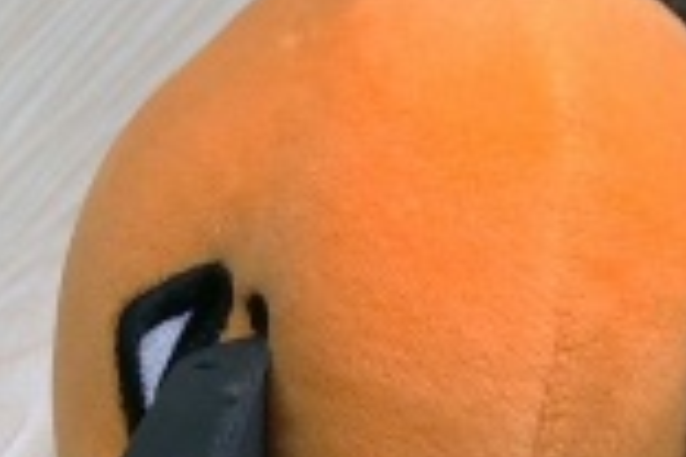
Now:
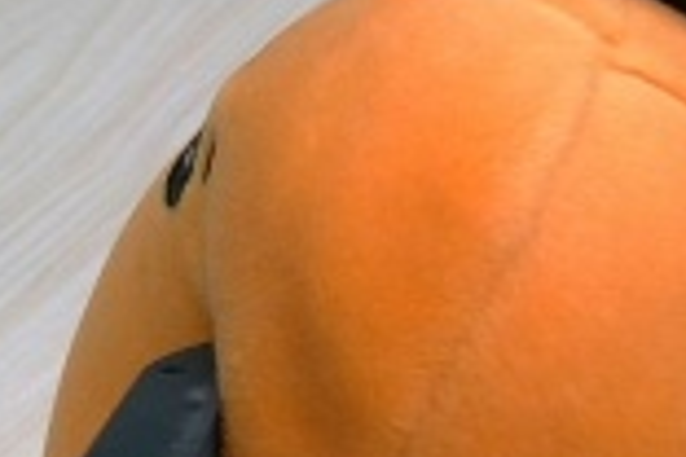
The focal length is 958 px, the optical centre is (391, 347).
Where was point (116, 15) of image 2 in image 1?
out of view
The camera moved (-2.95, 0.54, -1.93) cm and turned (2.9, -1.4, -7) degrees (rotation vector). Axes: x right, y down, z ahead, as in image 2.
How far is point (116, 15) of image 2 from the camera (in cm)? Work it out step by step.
Match in image 1: out of view, so can't triangulate
Estimated depth ≈ 37.1 cm
